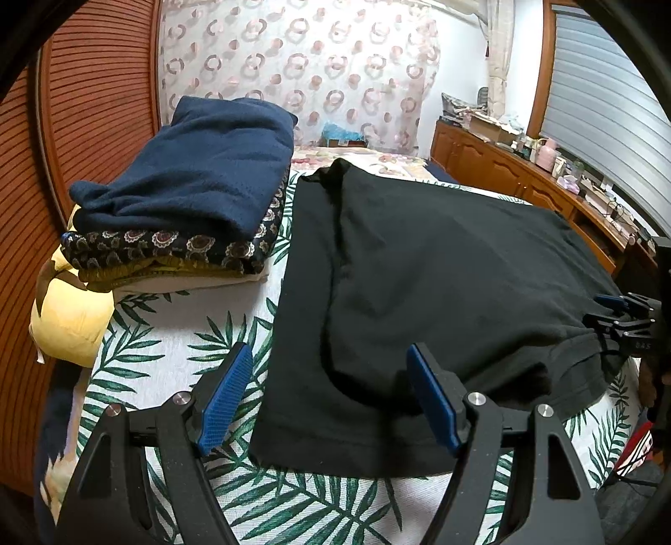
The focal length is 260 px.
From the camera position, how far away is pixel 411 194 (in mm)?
299

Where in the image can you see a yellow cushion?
(71, 319)

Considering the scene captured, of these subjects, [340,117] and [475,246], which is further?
[340,117]

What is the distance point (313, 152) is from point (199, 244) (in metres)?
1.284

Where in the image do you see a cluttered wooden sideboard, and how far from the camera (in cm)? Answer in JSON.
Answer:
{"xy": [524, 176], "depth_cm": 112.5}

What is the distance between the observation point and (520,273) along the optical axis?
21.7cm

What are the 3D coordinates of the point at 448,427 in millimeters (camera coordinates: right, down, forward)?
(36, 44, 65)

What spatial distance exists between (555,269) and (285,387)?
32.7 centimetres

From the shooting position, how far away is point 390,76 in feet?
4.962

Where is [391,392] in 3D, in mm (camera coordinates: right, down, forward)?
(30, 54, 120)

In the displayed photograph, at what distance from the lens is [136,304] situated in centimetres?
14.3

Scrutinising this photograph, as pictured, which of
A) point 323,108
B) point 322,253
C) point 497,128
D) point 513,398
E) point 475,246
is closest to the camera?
point 513,398

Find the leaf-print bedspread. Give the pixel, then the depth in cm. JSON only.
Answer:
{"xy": [168, 336], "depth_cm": 13.2}

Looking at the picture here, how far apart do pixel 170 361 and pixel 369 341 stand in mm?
115

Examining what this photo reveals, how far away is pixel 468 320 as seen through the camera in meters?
0.160

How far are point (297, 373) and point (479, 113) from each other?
208.1cm

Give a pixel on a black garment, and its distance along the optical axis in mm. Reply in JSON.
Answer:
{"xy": [440, 273], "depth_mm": 194}

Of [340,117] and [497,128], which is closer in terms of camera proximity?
[497,128]

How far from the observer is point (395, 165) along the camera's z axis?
1.208m

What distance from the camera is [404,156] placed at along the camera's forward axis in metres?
1.369

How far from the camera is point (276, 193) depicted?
0.164m

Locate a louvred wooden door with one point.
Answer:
(84, 105)
